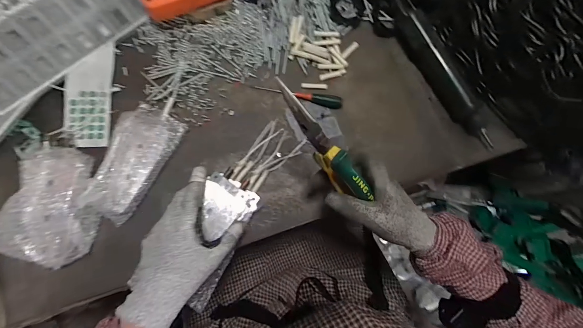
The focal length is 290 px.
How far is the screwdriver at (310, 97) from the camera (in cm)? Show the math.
Edge pixels: (251, 87), (342, 102)
Physical span across the line of sight ~ 14.7 cm
Apparent span = sqrt((342 - 251)**2 + (102 - 87)**2) = 92 px
Distance = focal length * physical span / apparent span = 290 * 14.7 / 92 = 46.3 cm
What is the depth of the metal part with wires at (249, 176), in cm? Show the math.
Edge pixels: (286, 130), (202, 237)
Physical span across the line of sight ~ 19.3 cm
Apparent span = sqrt((286 - 202)**2 + (237 - 130)**2) = 136 px
Distance = focal length * physical span / apparent span = 290 * 19.3 / 136 = 41.2 cm
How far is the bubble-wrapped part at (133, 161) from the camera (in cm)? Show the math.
Edge pixels: (173, 97), (99, 213)
Physical span across the line of sight ~ 19.3 cm
Apparent span = sqrt((173 - 99)**2 + (213 - 97)**2) = 138 px
Distance = focal length * physical span / apparent span = 290 * 19.3 / 138 = 40.6 cm
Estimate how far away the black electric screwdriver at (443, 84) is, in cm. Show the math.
Edge pixels: (397, 0), (486, 148)
Physical span across the line of sight ~ 27.8 cm
Apparent span = sqrt((486 - 397)**2 + (148 - 0)**2) = 173 px
Distance = focal length * physical span / apparent span = 290 * 27.8 / 173 = 46.6 cm
